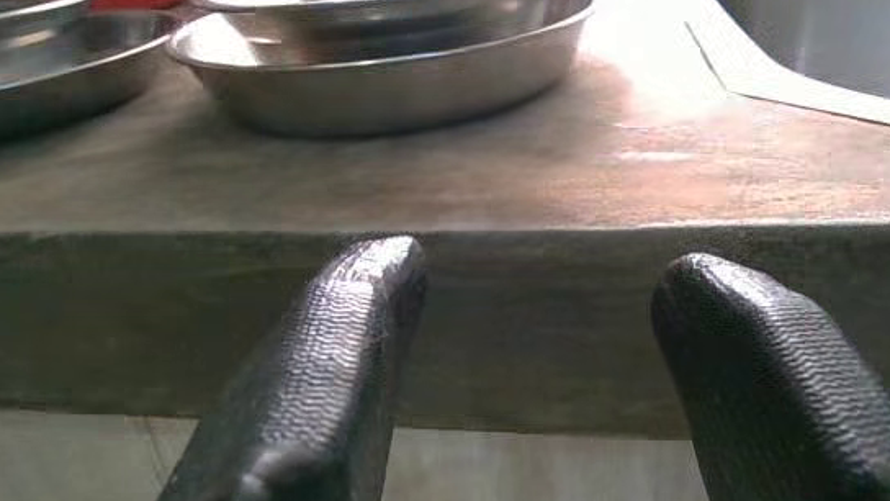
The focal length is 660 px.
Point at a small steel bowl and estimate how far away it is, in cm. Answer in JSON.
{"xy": [296, 82], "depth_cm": 23.0}
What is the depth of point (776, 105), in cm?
24.5
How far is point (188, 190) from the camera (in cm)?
22.2
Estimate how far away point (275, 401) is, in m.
0.060
